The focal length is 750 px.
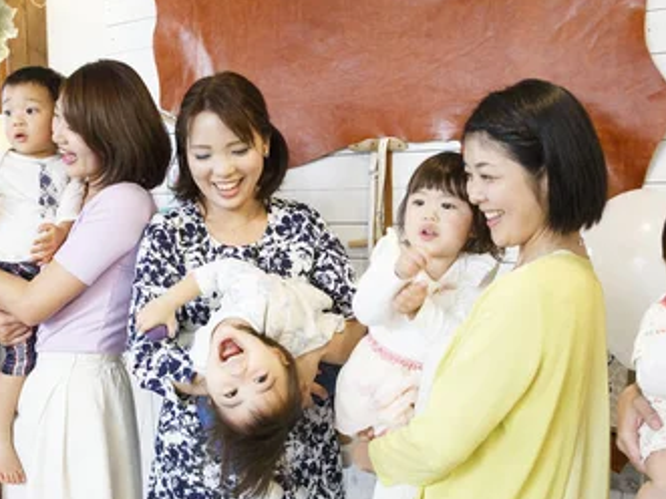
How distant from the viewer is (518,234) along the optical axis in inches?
46.0

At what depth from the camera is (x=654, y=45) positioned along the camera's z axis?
5.67 ft

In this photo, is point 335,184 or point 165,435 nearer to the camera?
point 165,435

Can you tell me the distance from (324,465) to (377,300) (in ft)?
1.49

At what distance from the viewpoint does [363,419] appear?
4.60ft

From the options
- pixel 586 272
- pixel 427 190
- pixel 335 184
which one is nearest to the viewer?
pixel 586 272

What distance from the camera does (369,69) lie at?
6.71 ft

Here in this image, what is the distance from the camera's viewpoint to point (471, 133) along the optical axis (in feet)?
3.85

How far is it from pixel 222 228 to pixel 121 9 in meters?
1.33

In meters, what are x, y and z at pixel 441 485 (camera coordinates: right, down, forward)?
(0.17, 0.38, 1.21)

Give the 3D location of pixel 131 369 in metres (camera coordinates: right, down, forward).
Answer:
(-0.41, 0.24, 1.49)

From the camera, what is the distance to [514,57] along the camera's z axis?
72.7 inches

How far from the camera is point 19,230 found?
1.82m

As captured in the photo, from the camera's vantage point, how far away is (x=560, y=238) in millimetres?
1169

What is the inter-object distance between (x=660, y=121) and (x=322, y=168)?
0.88 meters

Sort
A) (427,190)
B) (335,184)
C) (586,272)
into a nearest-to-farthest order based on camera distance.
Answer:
(586,272) < (427,190) < (335,184)

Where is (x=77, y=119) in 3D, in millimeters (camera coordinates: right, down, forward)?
(-563, -286, 1604)

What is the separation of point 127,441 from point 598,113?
1317mm

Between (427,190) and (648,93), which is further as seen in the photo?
(648,93)

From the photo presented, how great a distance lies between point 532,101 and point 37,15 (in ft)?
8.49

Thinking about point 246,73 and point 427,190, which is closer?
point 427,190

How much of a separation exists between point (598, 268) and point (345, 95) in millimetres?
874

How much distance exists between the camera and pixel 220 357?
53.0 inches
